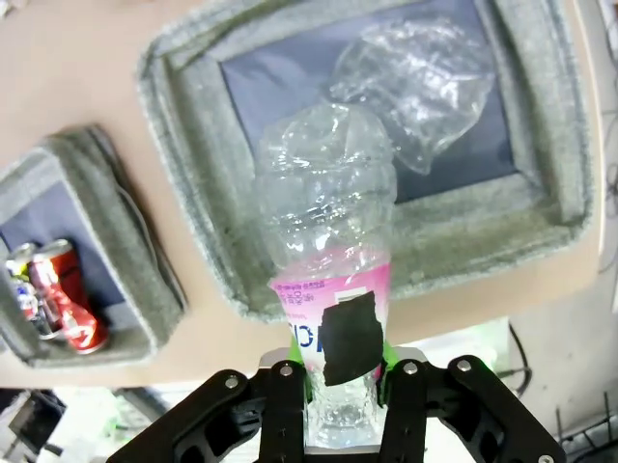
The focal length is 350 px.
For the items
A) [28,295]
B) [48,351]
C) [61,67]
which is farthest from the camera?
[48,351]

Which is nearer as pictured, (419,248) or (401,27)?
(401,27)

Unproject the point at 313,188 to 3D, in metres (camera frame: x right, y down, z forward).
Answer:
(0.002, -0.015, 0.103)

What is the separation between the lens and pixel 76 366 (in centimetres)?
32.5

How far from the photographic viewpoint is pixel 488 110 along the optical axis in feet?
0.792

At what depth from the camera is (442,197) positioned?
0.929 ft

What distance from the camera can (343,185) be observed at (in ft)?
0.337

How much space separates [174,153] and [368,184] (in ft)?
0.541

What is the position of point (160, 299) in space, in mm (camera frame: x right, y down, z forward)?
(-139, 57, 312)

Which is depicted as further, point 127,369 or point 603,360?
point 603,360

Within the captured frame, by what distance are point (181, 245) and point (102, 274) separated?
114 mm

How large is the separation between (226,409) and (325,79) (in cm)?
22.9

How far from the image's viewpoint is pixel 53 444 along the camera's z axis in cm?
53.7

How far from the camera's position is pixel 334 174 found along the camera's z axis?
4.06 inches

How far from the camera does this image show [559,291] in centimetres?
31.8

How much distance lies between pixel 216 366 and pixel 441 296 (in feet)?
0.878

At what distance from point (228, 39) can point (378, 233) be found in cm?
20.6

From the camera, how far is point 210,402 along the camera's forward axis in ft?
0.307

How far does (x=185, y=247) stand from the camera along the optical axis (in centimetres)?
32.9

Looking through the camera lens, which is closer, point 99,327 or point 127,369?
point 99,327

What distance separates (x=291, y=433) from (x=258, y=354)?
0.316 metres

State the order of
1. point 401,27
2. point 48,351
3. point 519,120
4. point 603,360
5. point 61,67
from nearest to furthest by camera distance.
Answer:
point 401,27
point 519,120
point 61,67
point 48,351
point 603,360

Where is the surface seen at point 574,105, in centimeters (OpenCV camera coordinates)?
(18.0, -9.0, 17.8)
